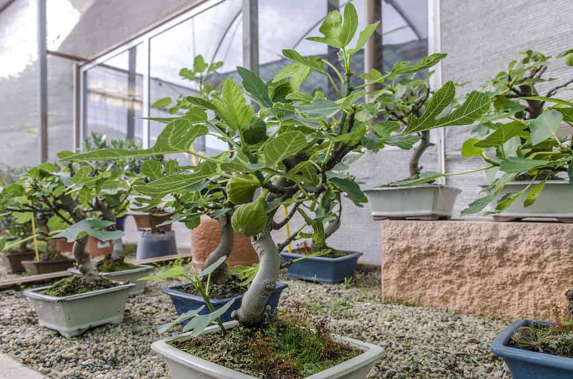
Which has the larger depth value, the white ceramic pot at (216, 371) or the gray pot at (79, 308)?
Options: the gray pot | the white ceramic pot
the gray pot
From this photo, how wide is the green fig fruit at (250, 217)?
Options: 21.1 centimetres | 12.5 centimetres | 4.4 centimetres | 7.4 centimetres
4.4 centimetres
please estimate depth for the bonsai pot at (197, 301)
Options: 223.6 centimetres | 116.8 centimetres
116.8 centimetres
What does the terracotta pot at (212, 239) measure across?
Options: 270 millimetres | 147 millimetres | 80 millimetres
270 millimetres
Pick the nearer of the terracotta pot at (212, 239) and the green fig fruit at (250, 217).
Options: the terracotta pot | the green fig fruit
the green fig fruit
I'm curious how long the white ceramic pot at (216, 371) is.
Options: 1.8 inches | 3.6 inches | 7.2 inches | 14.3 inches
14.3 inches
